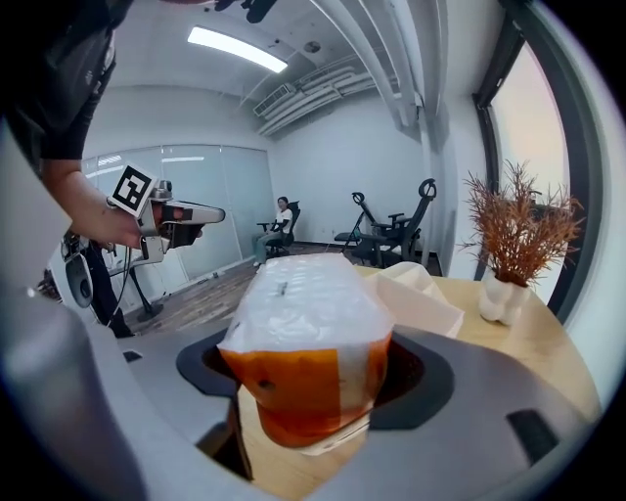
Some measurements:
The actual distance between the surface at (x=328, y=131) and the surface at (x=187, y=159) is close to 252 cm.
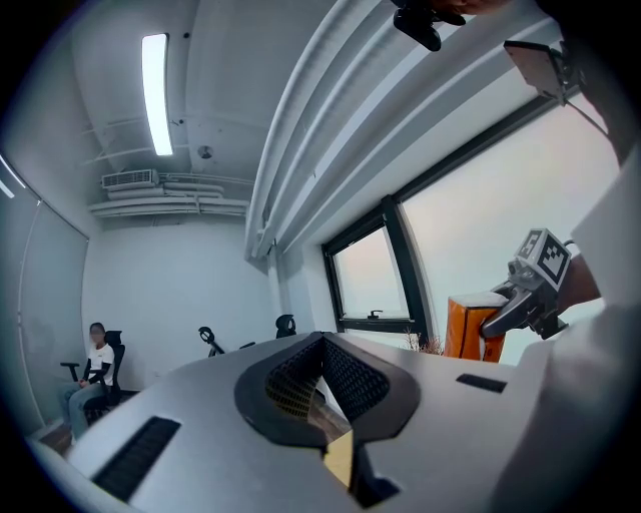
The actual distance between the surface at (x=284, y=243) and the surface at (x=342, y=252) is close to 85 cm.
